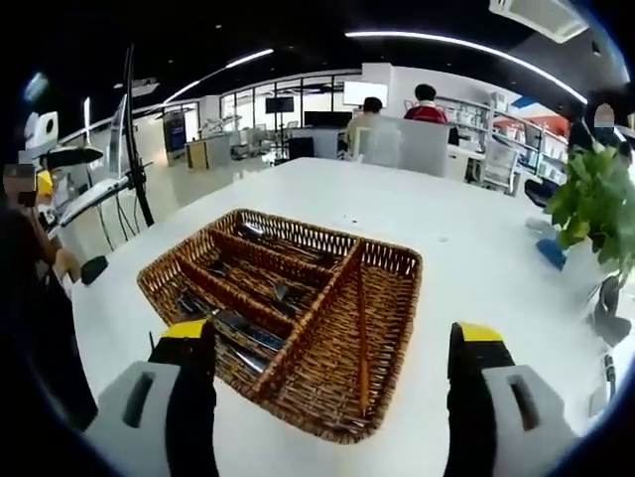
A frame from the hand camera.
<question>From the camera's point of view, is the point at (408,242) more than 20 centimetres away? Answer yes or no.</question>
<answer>yes</answer>
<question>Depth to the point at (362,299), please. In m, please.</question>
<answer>around 0.257 metres</answer>
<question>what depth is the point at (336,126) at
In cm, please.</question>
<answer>around 423.8 centimetres</answer>
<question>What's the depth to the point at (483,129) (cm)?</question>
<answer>around 296.9 centimetres</answer>
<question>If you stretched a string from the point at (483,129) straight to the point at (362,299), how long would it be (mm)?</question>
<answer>around 4632 millimetres</answer>
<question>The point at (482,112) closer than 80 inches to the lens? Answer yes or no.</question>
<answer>no</answer>
